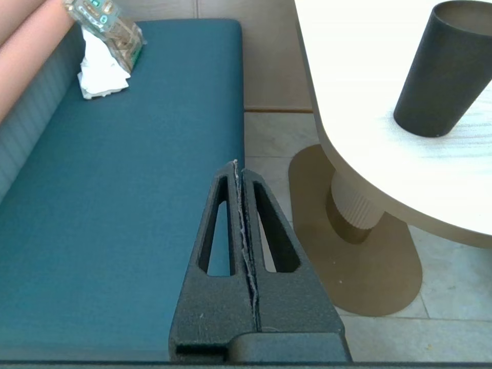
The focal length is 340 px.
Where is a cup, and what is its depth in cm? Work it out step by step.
Location: (456, 67)
Edges: (421, 38), (484, 88)
Size in the image = √((484 − 421)² + (88 − 38)²) = 80 px
Real size ≈ 7.5 cm
Distance = focal length × real size ÷ size in the image = 340 × 7.5 ÷ 80 = 31.9 cm
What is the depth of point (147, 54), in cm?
108.4
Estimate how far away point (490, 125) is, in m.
0.37
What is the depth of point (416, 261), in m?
1.09
